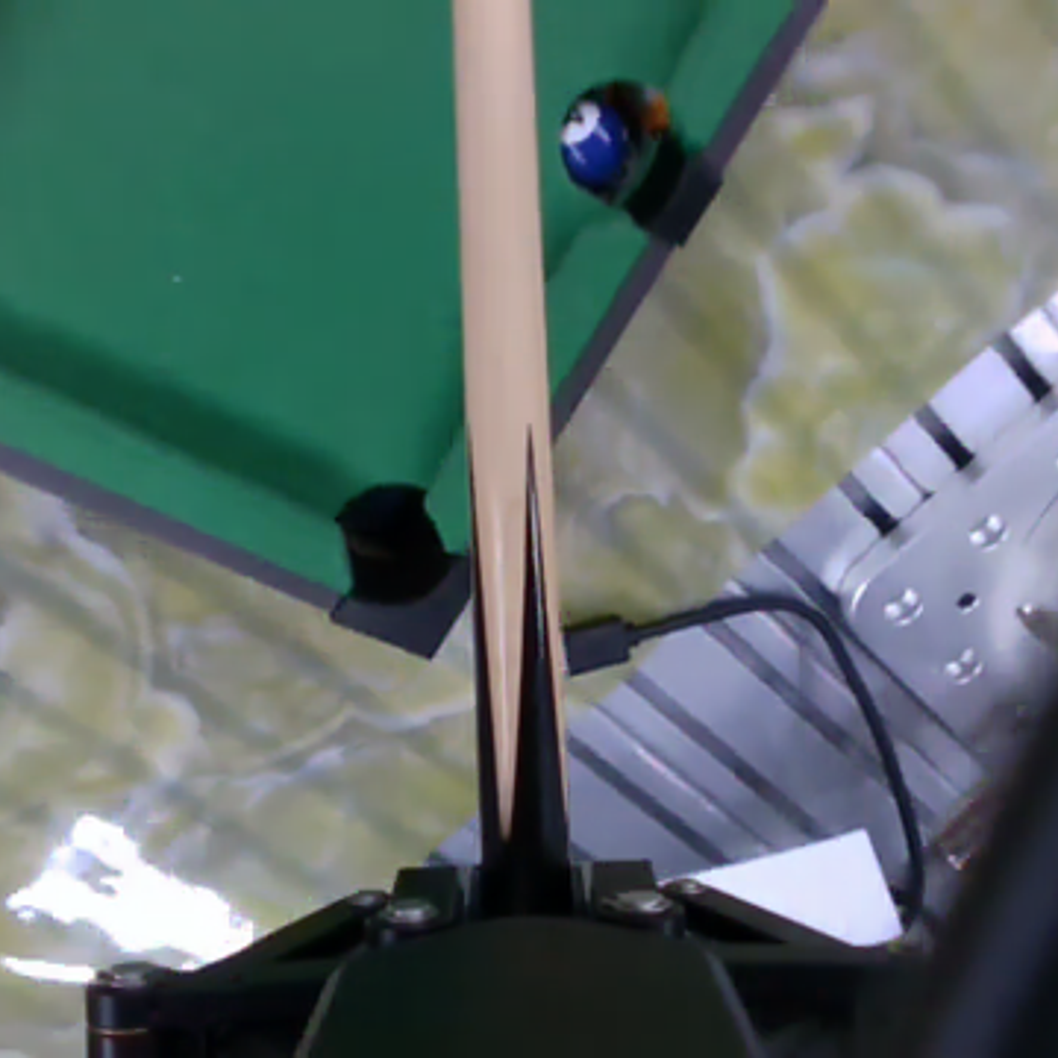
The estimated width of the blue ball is 2 centimetres.
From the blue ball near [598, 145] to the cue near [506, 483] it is 27 centimetres.
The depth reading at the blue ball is 41 centimetres.
